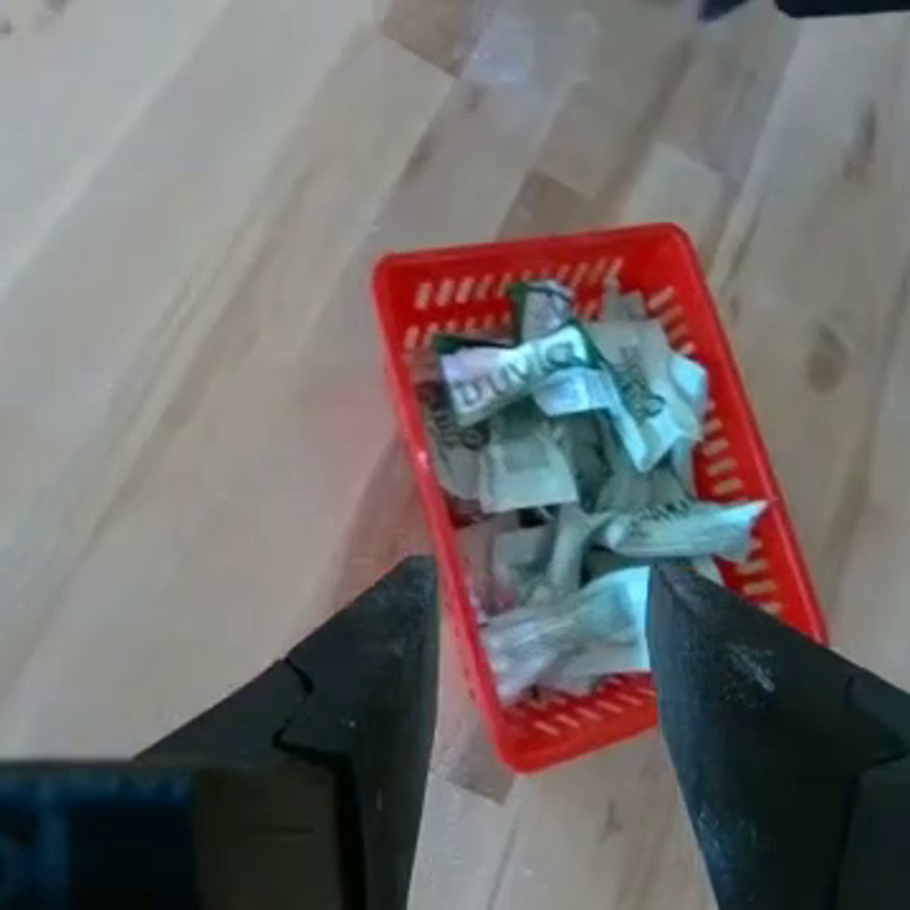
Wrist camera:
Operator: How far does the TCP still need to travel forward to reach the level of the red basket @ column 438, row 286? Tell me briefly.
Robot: Around 168 mm to go.
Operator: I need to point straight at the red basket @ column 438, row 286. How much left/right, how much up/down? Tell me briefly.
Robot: Correction is 24 mm to the left and 19 mm up.
